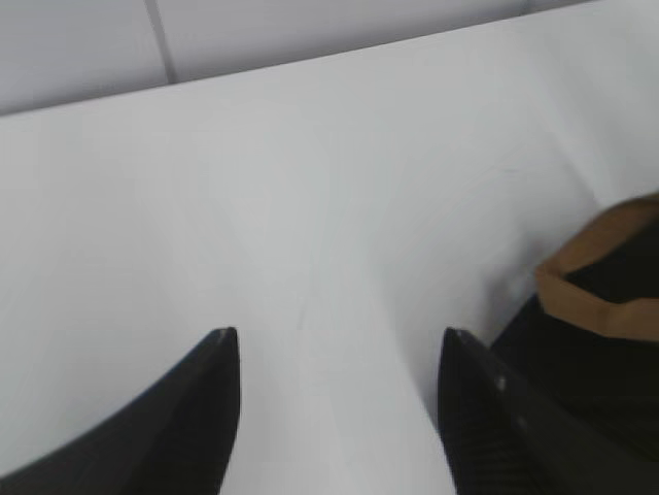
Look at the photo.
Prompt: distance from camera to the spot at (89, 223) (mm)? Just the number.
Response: 386

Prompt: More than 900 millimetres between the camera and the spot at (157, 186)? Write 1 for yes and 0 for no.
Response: 0

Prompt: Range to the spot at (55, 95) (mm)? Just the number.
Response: 441

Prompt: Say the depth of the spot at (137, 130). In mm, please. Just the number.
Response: 425

